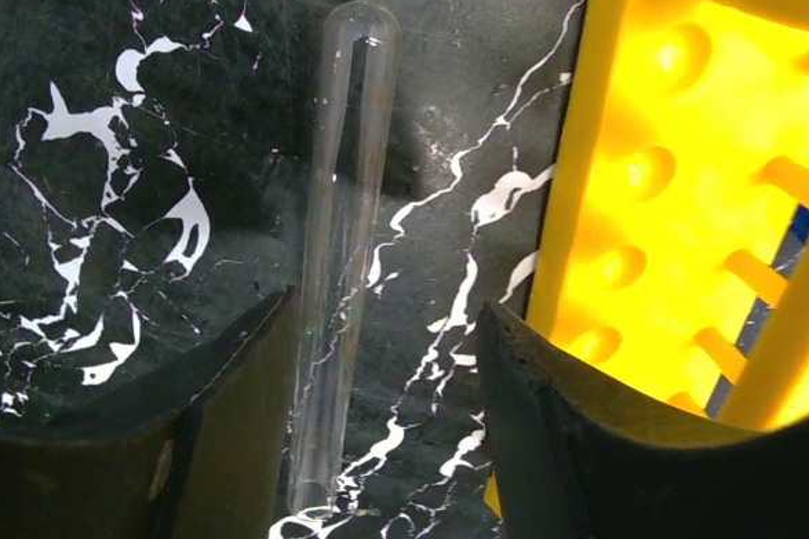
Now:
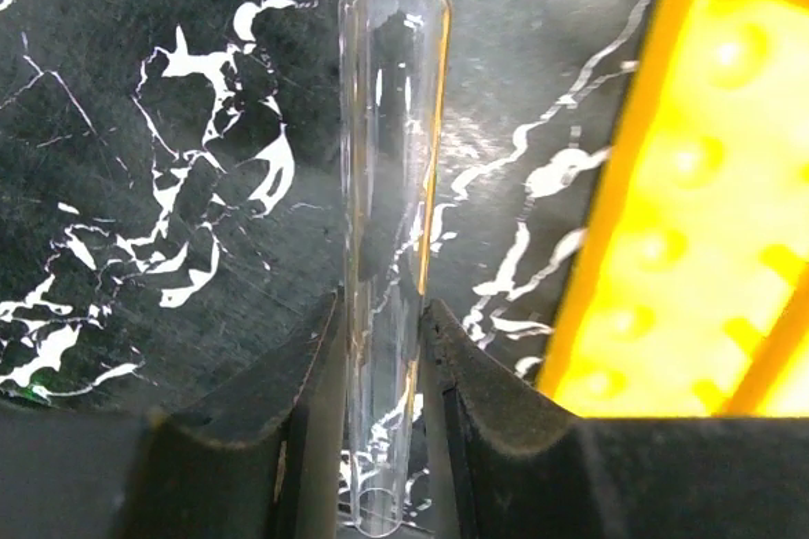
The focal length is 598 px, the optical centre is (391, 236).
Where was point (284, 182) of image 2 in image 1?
[201, 240]
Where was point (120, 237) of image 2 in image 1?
[24, 318]
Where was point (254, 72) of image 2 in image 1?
[148, 125]
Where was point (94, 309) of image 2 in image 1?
[8, 397]
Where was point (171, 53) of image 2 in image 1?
[48, 113]
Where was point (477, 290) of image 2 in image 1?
[431, 327]
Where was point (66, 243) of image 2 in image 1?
out of view
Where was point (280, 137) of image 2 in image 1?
[189, 192]
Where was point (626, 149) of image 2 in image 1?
[571, 166]
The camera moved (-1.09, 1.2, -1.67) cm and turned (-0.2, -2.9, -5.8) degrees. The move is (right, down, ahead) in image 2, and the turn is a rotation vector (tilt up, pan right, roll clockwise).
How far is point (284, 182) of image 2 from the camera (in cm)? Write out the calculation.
Match in image 1: (201, 240)
Lens distortion: small
Corrected for the turn = (201, 240) rotated by (0.2, 2.9, 5.8) degrees = (234, 220)
Disparity in x = 234 - 284 = -50 px
Pixels from centre = 234 - 391 = -157 px
Depth = (focal length × move right - pixels from centre × move ahead) / disparity = (598 × (-1.09) - (-157) × (-1.67)) / (-50) = (-651.82 - 262.19) / (-50) = -914.01 / (-50) = 18.3 cm
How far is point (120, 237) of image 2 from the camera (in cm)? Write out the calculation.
Match in image 1: (24, 318)
Lens distortion: small
Corrected for the turn = (24, 318) rotated by (0.2, 2.9, 5.8) degrees = (58, 279)
Disparity in x = 58 - 120 = -62 px
Pixels from centre = 58 - 391 = -333 px
Depth = (focal length × move right - pixels from centre × move ahead) / disparity = (598 × (-1.09) - (-333) × (-1.67)) / (-62) = (-651.82 - 556.11) / (-62) = -1207.93 / (-62) = 19.5 cm
